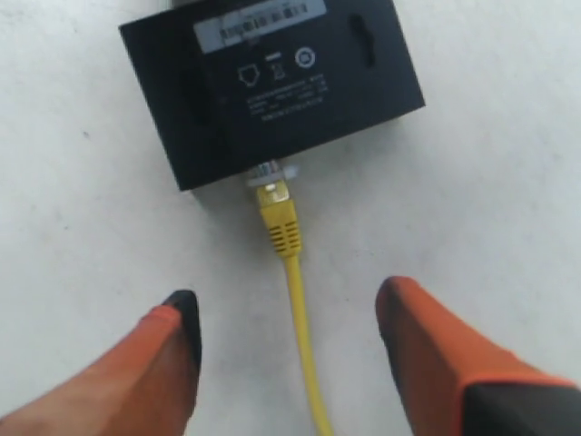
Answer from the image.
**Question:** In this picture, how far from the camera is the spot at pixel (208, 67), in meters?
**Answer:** around 0.139 m

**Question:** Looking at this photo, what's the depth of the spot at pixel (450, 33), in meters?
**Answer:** around 0.172 m

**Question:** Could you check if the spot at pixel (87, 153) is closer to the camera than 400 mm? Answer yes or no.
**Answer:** yes

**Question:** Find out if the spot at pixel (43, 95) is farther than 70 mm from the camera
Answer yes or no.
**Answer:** yes

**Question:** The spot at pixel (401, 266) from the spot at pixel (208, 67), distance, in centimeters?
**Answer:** around 10.1 cm

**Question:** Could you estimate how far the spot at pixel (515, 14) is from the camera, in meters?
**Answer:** around 0.174 m

